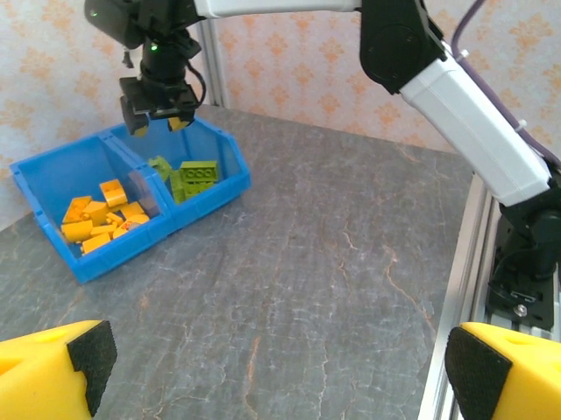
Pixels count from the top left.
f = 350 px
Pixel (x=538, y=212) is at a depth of 0.38 m.
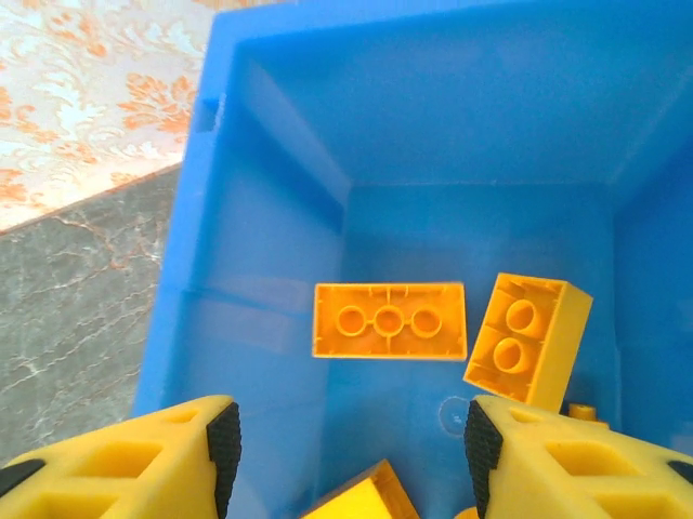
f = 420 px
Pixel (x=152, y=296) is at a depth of 0.25 m.
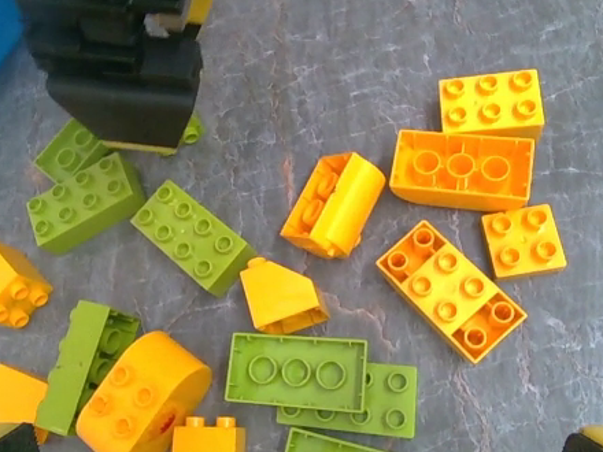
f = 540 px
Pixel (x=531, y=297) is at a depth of 0.25 m.
